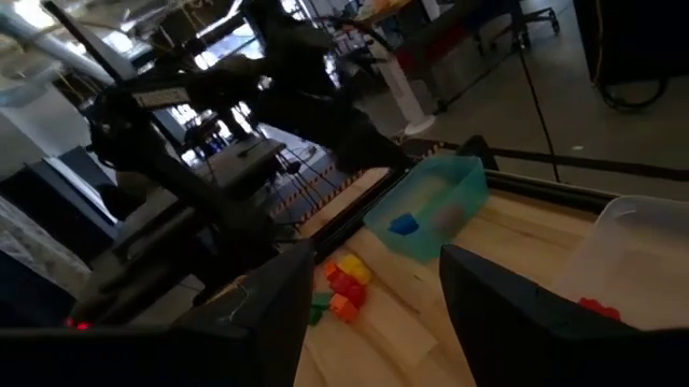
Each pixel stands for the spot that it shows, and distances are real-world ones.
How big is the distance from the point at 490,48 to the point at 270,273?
402.8 centimetres

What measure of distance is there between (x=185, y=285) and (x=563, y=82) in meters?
2.655

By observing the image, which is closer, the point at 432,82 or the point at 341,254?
the point at 341,254

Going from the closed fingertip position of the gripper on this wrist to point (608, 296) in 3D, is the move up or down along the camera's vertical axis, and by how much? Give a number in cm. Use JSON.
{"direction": "down", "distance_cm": 8.4}

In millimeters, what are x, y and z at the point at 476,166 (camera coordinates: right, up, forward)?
(198, 45, 539)

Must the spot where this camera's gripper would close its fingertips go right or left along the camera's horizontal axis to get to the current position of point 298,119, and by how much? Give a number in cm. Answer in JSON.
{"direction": "left", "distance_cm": 7.0}

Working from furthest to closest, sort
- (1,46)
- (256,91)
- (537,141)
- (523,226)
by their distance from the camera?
1. (1,46)
2. (537,141)
3. (523,226)
4. (256,91)

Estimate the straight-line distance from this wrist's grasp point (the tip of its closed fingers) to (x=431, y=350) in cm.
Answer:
35.0

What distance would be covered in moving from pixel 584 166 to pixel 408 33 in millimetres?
2216

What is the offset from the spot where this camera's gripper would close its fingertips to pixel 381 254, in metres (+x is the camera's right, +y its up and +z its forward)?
(0.046, -0.082, 0.487)

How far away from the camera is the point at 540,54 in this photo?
116.91 inches

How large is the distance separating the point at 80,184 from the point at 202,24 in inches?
103.22

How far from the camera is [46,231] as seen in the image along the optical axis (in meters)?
3.967

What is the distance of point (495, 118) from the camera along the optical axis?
249.6cm

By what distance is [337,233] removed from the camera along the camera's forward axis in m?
0.687

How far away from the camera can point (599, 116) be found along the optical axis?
1924mm

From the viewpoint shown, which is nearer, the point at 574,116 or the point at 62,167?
the point at 574,116

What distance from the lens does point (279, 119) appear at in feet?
1.382

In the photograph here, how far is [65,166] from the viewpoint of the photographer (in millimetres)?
4300

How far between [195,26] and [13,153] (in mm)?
2684

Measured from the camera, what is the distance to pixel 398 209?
0.614m

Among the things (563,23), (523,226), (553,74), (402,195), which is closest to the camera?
(523,226)

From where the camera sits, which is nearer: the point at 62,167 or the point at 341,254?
the point at 341,254

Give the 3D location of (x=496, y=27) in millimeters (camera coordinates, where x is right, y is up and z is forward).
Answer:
(1522, 1718, 3557)

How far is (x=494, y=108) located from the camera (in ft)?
8.644

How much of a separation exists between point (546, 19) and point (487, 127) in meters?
1.657

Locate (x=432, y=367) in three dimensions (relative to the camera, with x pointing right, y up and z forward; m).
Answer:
(0.094, -0.192, 0.389)
